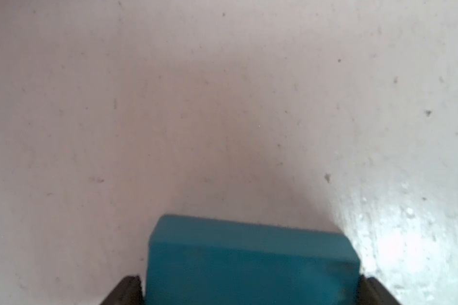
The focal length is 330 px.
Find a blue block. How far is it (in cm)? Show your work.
Position in the image: (246, 285)
Edges: (147, 275), (354, 299)
Size in pixels = sqrt((354 - 147)**2 + (299 - 275)**2) = 208 px
Physical size ~ 5.7 cm
Depth = focal length * physical size / size in pixels = 330 * 5.7 / 208 = 9.0 cm
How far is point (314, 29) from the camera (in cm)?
9.3
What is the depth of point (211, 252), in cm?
8.8
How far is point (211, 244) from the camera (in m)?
0.088
